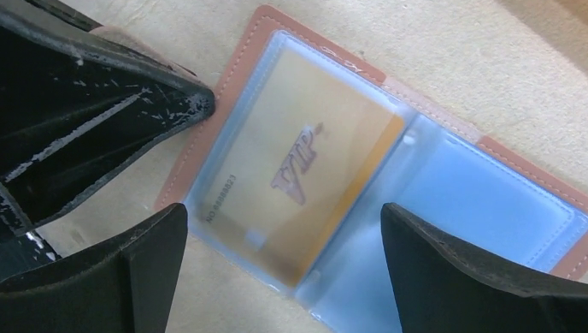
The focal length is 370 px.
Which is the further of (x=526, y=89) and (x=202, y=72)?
(x=202, y=72)

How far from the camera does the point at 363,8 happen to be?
0.483ft

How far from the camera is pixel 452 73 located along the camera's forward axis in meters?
0.143

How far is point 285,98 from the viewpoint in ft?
0.525

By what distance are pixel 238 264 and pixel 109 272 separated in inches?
3.87

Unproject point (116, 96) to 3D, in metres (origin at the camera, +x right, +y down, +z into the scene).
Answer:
(-0.057, -0.023, 0.119)

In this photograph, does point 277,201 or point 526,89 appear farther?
point 277,201

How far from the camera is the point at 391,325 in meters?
0.163

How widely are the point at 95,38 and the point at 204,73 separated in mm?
63

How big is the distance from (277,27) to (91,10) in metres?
0.094

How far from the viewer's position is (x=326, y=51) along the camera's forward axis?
0.503ft

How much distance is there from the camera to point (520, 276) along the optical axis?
7.6 centimetres

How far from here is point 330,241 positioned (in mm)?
164

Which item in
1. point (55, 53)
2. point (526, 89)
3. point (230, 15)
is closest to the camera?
point (55, 53)

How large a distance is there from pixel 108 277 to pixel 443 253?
80mm

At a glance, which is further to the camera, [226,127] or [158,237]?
[226,127]

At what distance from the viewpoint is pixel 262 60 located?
160 millimetres

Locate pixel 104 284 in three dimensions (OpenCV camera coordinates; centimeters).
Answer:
(-4.2, 2.6, 8.1)

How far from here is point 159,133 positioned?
0.140 metres

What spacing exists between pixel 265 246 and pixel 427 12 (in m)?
0.119

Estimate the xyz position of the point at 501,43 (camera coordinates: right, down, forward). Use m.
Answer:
(0.076, -0.045, 0.138)

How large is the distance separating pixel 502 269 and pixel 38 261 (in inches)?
8.97

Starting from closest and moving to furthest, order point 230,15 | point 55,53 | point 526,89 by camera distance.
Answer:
point 55,53, point 526,89, point 230,15
